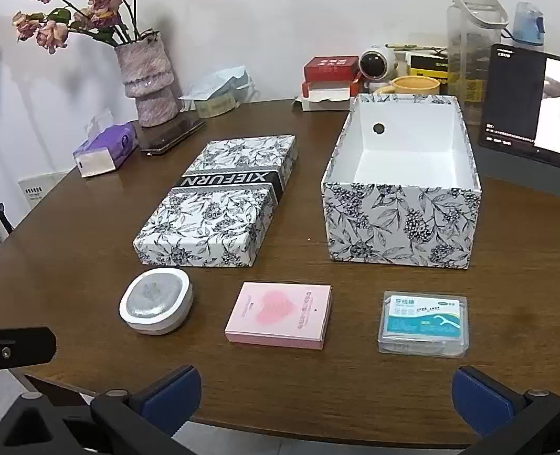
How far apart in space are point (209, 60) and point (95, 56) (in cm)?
37.8

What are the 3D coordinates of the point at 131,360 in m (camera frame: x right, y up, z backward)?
(-0.159, -0.133, -0.373)

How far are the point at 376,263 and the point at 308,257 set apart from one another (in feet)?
0.259

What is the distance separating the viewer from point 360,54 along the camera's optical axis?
82.0 cm

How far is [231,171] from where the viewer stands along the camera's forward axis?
1.880 feet

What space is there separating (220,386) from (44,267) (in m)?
0.404

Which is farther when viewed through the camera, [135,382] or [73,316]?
[73,316]

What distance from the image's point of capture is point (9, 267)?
58.1 cm

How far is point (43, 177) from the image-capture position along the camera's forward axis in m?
1.334

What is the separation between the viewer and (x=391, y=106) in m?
0.571

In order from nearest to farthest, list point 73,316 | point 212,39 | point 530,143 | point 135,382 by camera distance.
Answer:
point 135,382
point 73,316
point 530,143
point 212,39

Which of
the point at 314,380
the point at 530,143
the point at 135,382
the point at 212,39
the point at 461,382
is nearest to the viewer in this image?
the point at 461,382

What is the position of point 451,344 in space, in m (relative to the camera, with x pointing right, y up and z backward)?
(0.144, -0.096, -0.296)

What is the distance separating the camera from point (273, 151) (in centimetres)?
60.1

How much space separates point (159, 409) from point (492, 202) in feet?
1.636

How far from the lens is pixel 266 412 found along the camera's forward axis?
302 mm

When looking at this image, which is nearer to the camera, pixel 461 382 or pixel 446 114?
pixel 461 382

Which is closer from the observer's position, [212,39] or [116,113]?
[212,39]

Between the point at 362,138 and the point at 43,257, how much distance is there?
1.842 feet

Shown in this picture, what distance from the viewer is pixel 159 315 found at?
0.377m

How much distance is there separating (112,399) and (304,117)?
77.3 centimetres

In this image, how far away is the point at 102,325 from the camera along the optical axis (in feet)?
1.388

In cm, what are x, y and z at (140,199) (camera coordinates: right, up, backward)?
(-24.1, 5.2, -64.7)
